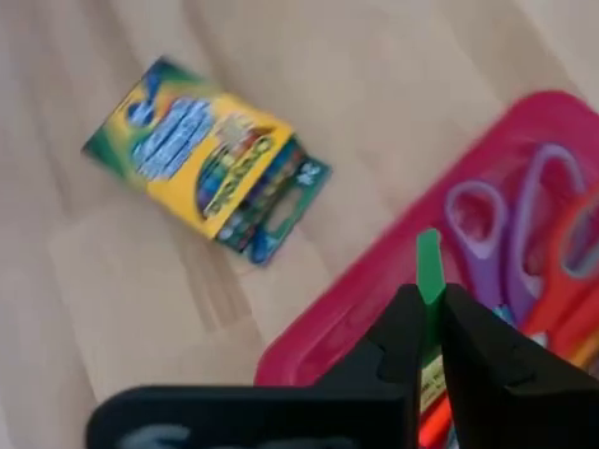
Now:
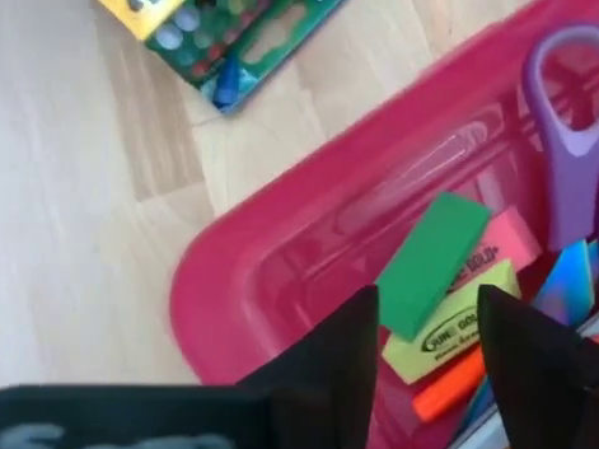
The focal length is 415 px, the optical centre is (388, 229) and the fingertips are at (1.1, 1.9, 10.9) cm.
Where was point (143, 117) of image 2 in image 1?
[205, 277]
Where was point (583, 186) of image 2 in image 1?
[490, 278]
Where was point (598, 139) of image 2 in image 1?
[493, 247]
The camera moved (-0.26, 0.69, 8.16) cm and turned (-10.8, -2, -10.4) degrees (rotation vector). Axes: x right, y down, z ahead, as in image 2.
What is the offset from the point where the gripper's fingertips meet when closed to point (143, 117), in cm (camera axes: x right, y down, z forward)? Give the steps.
Match in image 1: (205, 277)
Lens distortion: small
Without the rotation = (205, 277) rotated by (10.8, 2, 10.4) degrees = (223, 167)
Parallax in x = 223 - 143 = 80 px
Pixels from centre = 223 - 388 = -165 px
Depth = (focal length * move right - pixels from centre * move ahead) / parallax = (415 * (-0.26) - (-165) * 8.16) / 80 = (-107.9 - (-1346.4)) / 80 = 1238.5 / 80 = 15.5 cm
Right of the camera ~ -9.3 cm
Down from the camera ~ -4.2 cm
Offset = (right, down, depth) - fingertips = (-9.3, -4.2, 15.5) - (1.1, 1.9, 10.9) = (-10.4, -6.1, 4.6) cm
Is that point where the fingertips would close? no
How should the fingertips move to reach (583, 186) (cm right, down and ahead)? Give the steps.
Match in image 1: (490, 278)
Lens distortion: small
Without the rotation = (490, 278) rotated by (10.8, 2, 10.4) degrees = (501, 219)
Parallax in x = 501 - 583 = -82 px
Pixels from centre = 501 - 388 = 113 px
Depth = (focal length * move right - pixels from centre * move ahead) / parallax = (415 * (-0.26) - 113 * 8.16) / (-82) = (-107.9 - 922.08) / (-82) = -1029.98 / (-82) = 12.6 cm
Right of the camera = (x - centre x) * depth / focal length = (583 - 388) * 12.6 / 415 = 5.9 cm
Down from the camera = (y - centre y) * depth / focal length = (186 - 229) * 12.6 / 415 = -1.3 cm
Offset = (right, down, depth) - fingertips = (5.9, -1.3, 12.6) - (1.1, 1.9, 10.9) = (4.8, -3.2, 1.7) cm
Is that point where the fingertips would close? no
